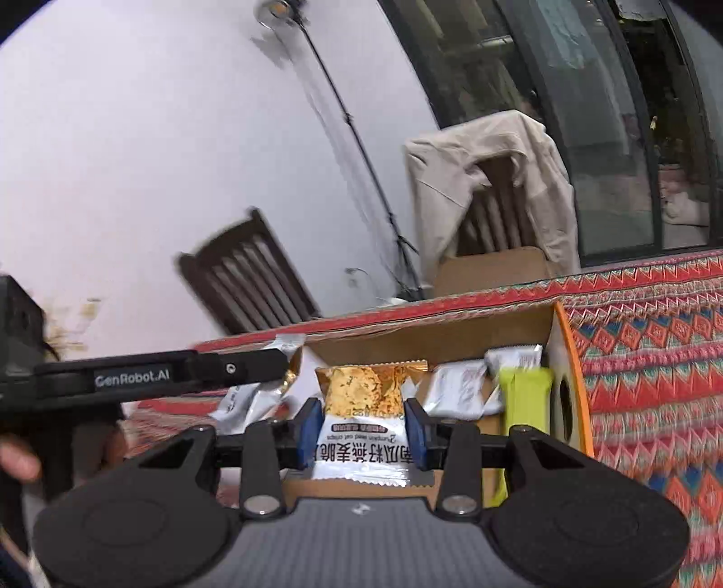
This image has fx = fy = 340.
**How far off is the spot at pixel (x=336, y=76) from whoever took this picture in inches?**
51.5 inches

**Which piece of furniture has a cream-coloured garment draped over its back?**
Chair

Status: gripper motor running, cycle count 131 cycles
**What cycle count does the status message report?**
The status message reports a count of 131 cycles.

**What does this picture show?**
A gripper holds a gold-and-white snack packet over an open box of other packets on a table with a patterned red cloth, with chairs and a glass door behind.

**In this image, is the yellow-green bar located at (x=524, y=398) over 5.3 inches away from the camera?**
Yes

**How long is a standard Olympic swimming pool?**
A standard Olympic swimming pool is 50 metres long.

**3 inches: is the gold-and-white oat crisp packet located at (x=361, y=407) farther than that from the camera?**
Yes

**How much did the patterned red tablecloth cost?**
The photo doesn't show what the tablecloth cost, so I can't tell.

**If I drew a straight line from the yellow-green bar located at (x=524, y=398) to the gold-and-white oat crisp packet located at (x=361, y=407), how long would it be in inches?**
8.1 inches

